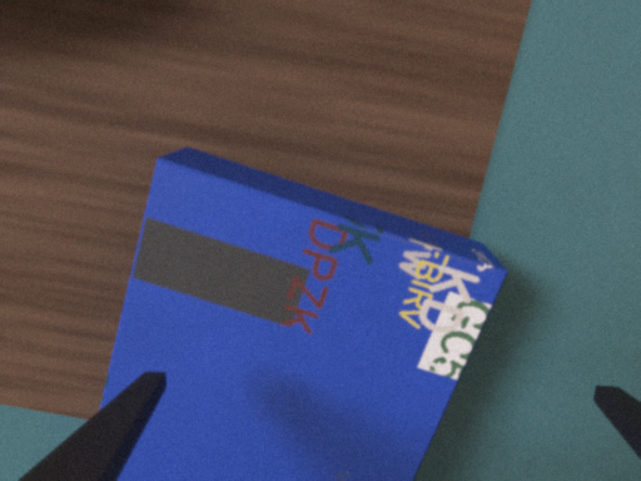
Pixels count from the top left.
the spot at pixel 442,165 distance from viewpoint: 15.9 centimeters.
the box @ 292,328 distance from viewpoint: 14.5 centimeters.
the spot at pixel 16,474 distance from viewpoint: 19.9 centimeters.
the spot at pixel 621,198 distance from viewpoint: 16.0 centimeters.
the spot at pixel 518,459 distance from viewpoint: 18.7 centimeters.
